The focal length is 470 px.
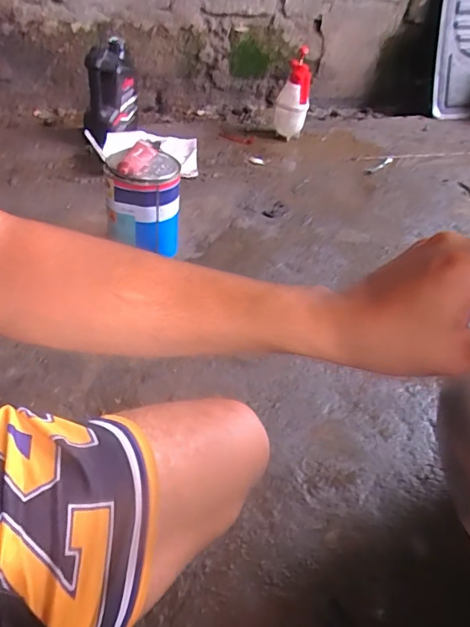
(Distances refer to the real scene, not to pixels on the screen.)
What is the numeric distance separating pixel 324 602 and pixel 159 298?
536 mm

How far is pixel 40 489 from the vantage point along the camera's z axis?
392 millimetres

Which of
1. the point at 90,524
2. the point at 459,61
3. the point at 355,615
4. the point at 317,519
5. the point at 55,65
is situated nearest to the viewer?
the point at 90,524

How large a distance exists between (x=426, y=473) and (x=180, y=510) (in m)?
0.489

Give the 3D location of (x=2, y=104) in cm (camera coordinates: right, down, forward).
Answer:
(-80.9, -72.5, 163.4)

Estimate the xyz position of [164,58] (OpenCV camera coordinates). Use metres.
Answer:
(-0.266, -0.959, 1.776)

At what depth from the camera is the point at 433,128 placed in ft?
6.027

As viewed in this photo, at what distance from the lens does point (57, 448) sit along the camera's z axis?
0.423 meters

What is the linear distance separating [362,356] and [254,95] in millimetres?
1877

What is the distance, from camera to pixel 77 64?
5.417ft

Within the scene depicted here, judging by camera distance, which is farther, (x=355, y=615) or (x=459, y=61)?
(x=459, y=61)

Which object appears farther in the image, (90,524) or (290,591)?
(290,591)

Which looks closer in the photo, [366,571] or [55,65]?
[366,571]

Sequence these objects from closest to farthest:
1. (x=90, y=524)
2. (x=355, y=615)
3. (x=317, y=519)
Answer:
(x=90, y=524), (x=355, y=615), (x=317, y=519)

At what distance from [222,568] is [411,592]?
0.838 feet

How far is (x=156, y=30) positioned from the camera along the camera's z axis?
5.623 ft

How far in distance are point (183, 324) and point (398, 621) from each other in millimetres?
555

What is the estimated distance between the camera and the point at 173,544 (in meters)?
0.444

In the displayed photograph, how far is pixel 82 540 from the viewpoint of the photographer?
15.13 inches

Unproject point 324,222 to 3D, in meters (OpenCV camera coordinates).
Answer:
(0.260, -0.266, 1.380)

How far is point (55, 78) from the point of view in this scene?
5.480ft

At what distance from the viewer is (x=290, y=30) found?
1.771 meters

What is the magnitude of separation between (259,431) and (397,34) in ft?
6.026
